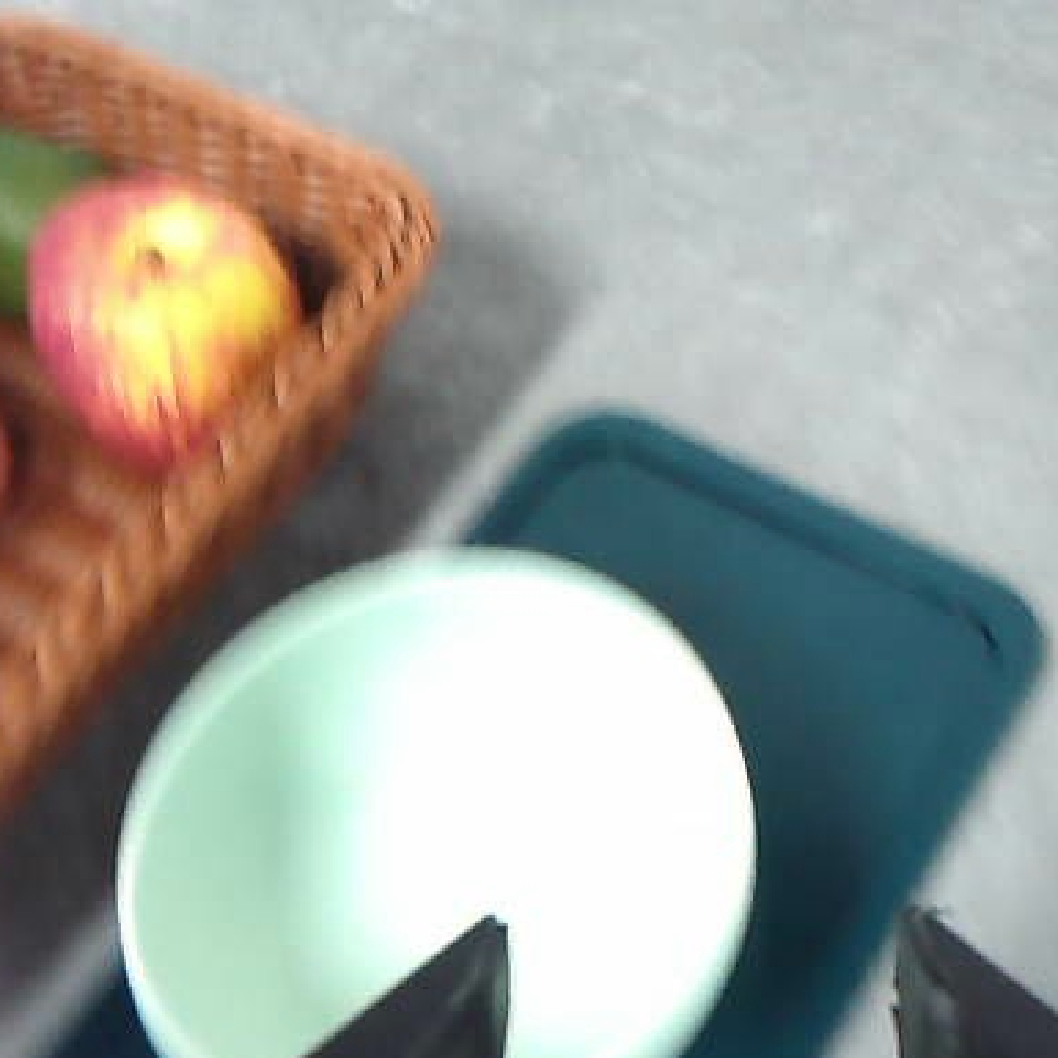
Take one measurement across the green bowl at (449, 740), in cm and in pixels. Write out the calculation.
True span ≈ 13.3 cm
Edges: (135, 783), (745, 913)
Apparent span = √((745 − 135)² + (913 − 783)²) = 624 px
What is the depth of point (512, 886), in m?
0.309
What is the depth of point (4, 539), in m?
0.368
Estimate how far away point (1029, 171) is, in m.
0.407
